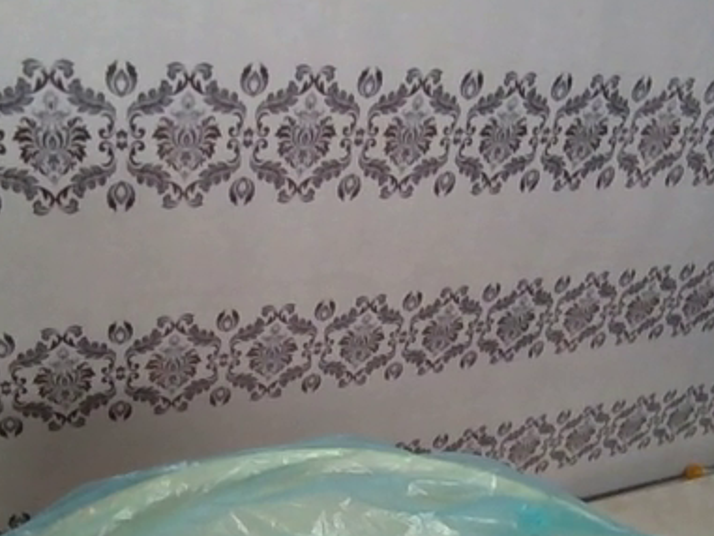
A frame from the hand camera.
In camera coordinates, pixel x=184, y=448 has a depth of 0.442 m.
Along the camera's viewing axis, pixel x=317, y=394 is 0.469 m out.
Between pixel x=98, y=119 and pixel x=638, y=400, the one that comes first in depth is pixel x=98, y=119.
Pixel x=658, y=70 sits 0.450 m from the camera.
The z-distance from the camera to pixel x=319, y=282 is 0.421 m.
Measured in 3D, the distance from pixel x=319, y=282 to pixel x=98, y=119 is 0.156 m.
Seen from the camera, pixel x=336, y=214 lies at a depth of 0.402 m.
